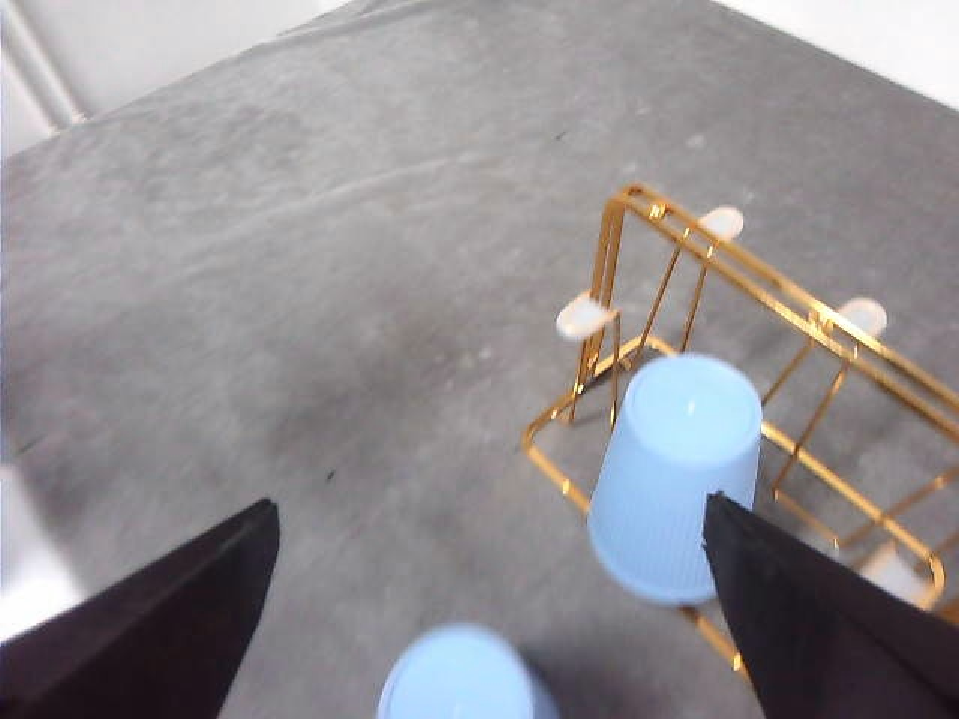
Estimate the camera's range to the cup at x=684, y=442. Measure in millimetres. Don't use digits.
Two hundred seventy-eight millimetres

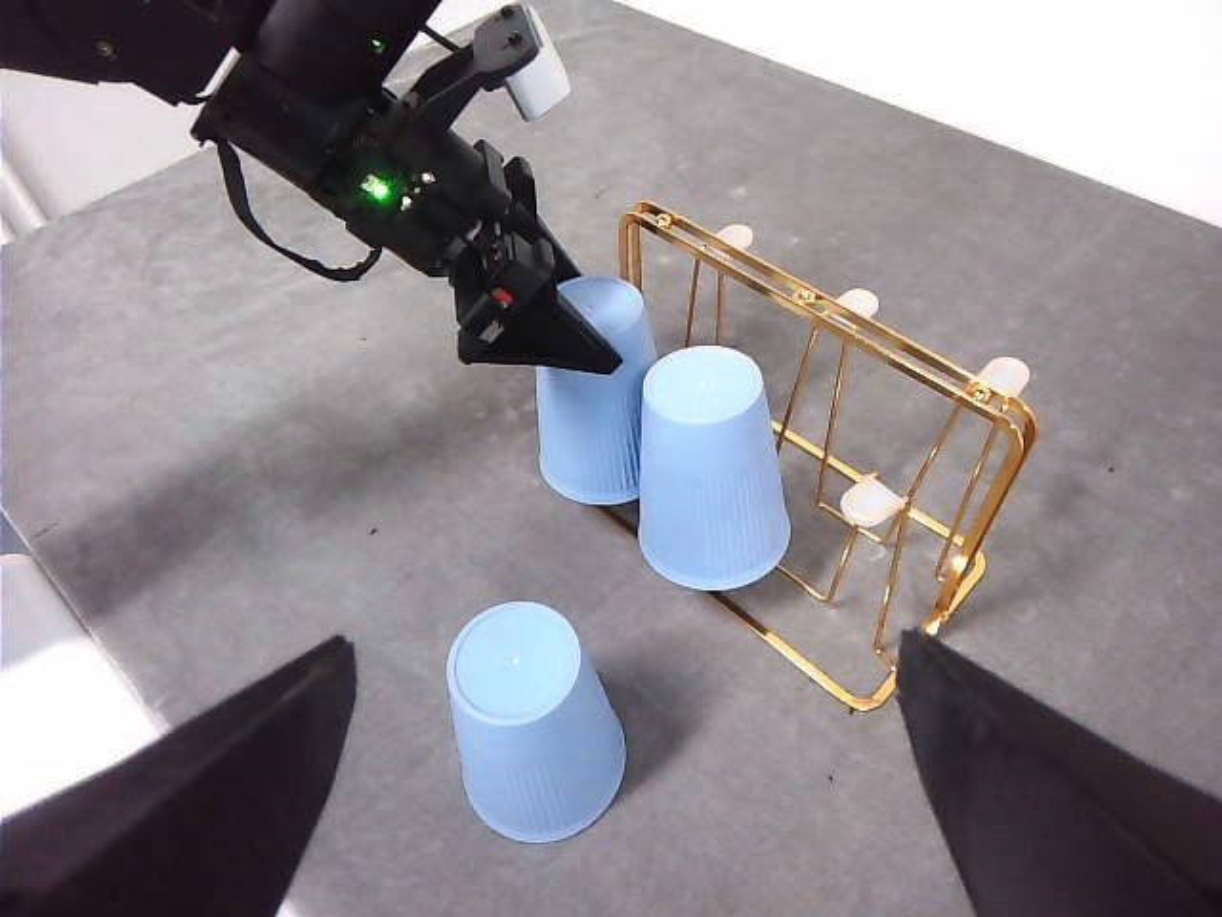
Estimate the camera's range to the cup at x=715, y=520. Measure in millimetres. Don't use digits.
Four hundred eighteen millimetres

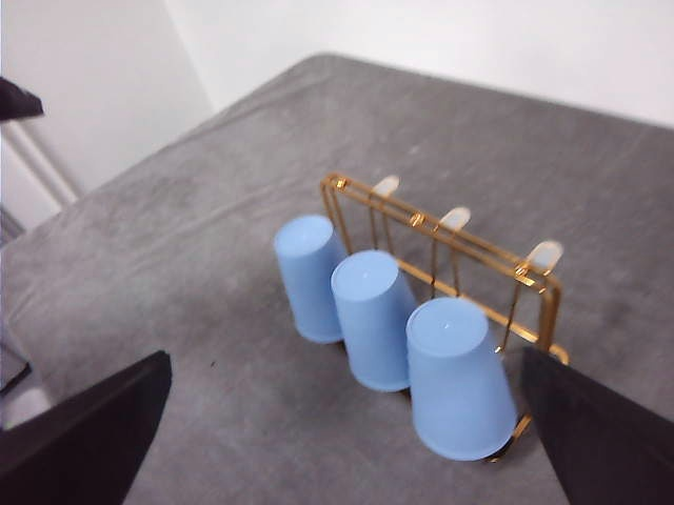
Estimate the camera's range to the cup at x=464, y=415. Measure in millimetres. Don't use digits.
Three hundred thirty-seven millimetres

